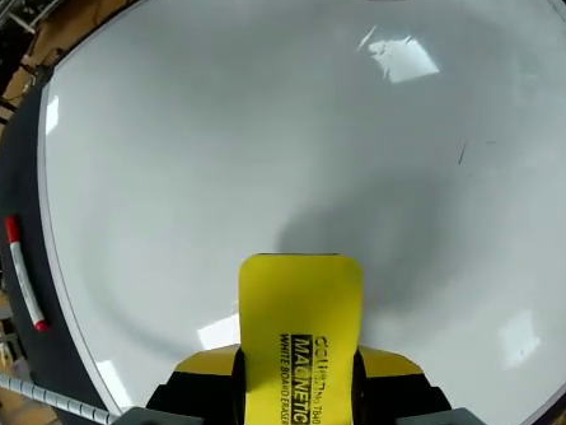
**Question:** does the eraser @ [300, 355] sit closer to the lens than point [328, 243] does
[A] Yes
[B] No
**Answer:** [A]

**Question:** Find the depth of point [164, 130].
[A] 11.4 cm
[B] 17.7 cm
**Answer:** [B]

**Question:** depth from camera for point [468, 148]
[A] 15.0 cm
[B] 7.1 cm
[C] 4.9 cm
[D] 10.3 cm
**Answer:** [A]

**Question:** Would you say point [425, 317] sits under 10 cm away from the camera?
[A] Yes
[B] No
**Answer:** [B]

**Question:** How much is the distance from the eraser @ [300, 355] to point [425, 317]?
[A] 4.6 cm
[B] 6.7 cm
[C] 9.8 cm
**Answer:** [C]

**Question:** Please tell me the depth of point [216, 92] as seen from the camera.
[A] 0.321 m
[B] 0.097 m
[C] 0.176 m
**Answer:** [C]

